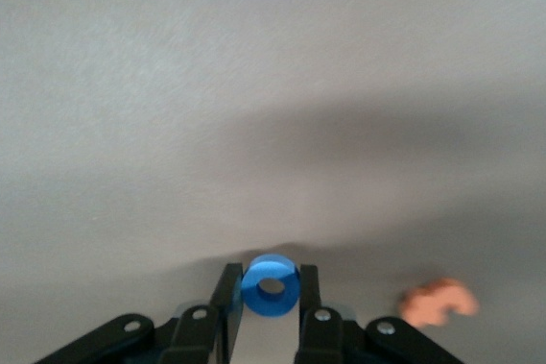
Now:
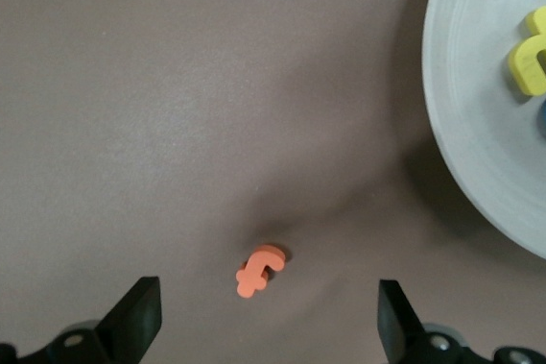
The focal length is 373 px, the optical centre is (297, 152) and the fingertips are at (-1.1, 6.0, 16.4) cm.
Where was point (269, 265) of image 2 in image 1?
[452, 302]
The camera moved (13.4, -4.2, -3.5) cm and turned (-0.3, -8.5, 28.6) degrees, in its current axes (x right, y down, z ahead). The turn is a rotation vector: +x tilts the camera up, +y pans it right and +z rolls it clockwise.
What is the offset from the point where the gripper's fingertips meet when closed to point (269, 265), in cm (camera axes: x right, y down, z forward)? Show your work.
Same point in image 1: (452, 302)
Lens distortion: small
Corrected for the turn = (452, 302) rotated by (0.3, 8.5, -28.6) degrees = (579, 198)
Parallax in x = 579 − 269 = 310 px
Pixels from centre = 579 − 297 = 282 px
Depth = (focal length × move right − pixels from centre × move ahead) / parallax = (373 × 13.4 − 282 × (-3.5)) / 310 = (4998.2 − (-987)) / 310 = 5985.2 / 310 = 19.3 cm
Right of the camera = (x − centre x) × depth / focal length = (269 − 297) × 19.3 / 373 = -1.4 cm
Down from the camera = (y − centre y) × depth / focal length = (265 − 152) × 19.3 / 373 = 5.8 cm
From the fingertips = (right, down, depth) − fingertips = (-1.4, 5.8, 19.3) − (-1.1, 6.0, 16.4) = (-0.3, -0.2, 2.9) cm
If I closed now, would that point be between the fingertips? no
